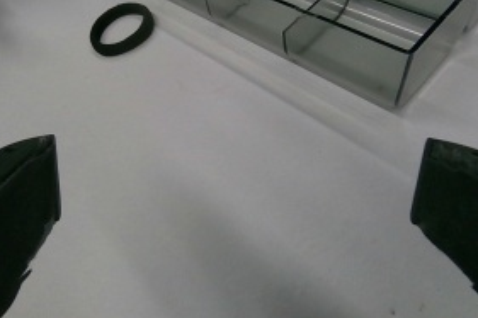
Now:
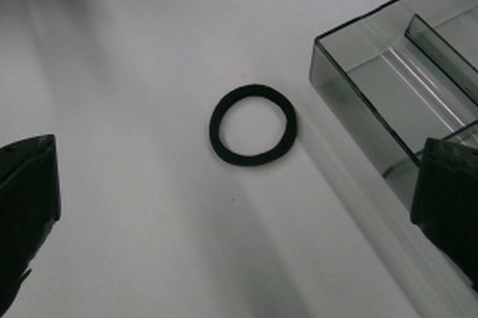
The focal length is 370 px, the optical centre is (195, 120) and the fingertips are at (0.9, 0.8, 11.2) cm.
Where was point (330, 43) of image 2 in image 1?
out of view
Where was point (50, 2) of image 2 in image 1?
out of view
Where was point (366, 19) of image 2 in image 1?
out of view
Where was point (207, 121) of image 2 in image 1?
[89, 40]
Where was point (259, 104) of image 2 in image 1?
[124, 19]
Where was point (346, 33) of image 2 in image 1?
out of view
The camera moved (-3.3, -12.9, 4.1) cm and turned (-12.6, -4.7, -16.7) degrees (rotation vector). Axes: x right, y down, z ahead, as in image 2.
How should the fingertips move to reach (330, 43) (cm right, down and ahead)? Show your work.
Same point in image 1: out of view, so can't triangulate
Depth ≈ 17.1 cm
Right of the camera = (x - centre x) * depth / focal length = (330 - 195) * 17.1 / 370 = 6.2 cm
Down from the camera = (y - centre y) * depth / focal length = (43 - 120) * 17.1 / 370 = -3.6 cm
From the fingertips = (right, down, depth) - fingertips = (6.2, -3.6, 17.1) - (0.9, 0.8, 11.2) = (5.3, -4.4, 5.9) cm
Between the fingers? no
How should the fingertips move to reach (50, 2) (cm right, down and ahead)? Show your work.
Same point in image 1: out of view, so can't triangulate
Depth ≈ 27.8 cm
Right of the camera = (x - centre x) * depth / focal length = (50 - 195) * 27.8 / 370 = -10.9 cm
Down from the camera = (y - centre y) * depth / focal length = (2 - 120) * 27.8 / 370 = -8.9 cm
From the fingertips = (right, down, depth) - fingertips = (-10.9, -8.9, 27.8) - (0.9, 0.8, 11.2) = (-11.8, -9.7, 16.6) cm
Between the fingers? no
